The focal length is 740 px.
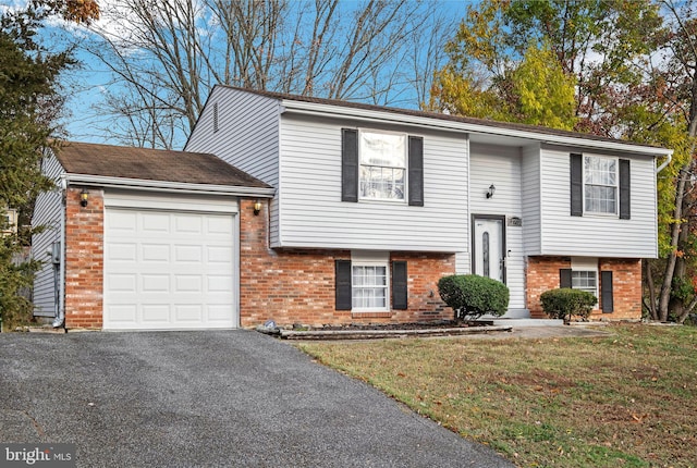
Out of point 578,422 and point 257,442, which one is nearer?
point 257,442

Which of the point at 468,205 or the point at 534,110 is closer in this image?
the point at 468,205

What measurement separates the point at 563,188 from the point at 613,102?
1115 cm

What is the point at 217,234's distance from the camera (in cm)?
1427

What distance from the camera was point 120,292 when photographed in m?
13.2

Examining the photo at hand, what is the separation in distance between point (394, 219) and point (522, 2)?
16348 mm

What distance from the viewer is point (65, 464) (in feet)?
20.0

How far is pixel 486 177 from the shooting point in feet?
57.9

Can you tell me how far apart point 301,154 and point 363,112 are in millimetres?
1536

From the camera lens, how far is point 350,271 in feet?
49.9

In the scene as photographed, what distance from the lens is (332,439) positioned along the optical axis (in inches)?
284

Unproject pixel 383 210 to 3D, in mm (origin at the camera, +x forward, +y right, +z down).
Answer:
(15266, 731, -484)

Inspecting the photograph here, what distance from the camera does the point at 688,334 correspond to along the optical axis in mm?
16406

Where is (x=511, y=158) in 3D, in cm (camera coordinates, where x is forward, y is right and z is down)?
(1805, 398, -185)

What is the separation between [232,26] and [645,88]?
1509cm

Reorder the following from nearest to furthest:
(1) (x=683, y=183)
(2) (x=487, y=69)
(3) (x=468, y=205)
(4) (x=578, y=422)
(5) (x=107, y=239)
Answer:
(4) (x=578, y=422), (5) (x=107, y=239), (3) (x=468, y=205), (1) (x=683, y=183), (2) (x=487, y=69)

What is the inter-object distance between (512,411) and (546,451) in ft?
4.23

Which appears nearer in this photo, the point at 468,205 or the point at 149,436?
the point at 149,436

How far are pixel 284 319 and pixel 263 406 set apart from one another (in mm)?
6433

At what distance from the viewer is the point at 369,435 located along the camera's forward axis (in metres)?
7.43

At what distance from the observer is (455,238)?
1608 centimetres

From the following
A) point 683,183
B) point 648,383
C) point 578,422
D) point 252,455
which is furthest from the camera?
point 683,183

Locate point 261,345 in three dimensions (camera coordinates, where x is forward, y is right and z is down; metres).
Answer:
(11.73, -1.38, 1.77)
